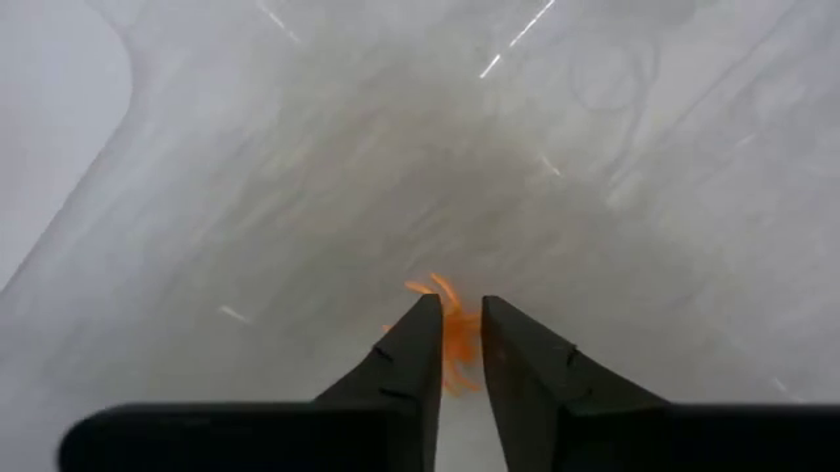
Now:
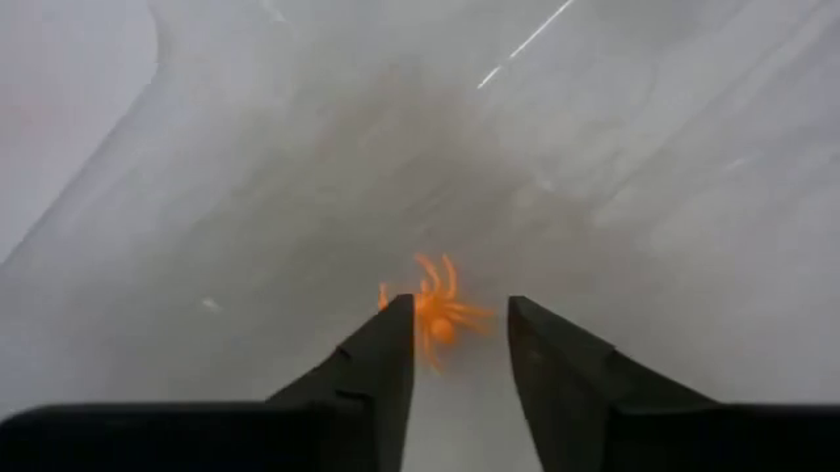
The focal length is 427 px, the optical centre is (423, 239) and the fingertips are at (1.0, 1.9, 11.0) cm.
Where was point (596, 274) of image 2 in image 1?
[611, 280]
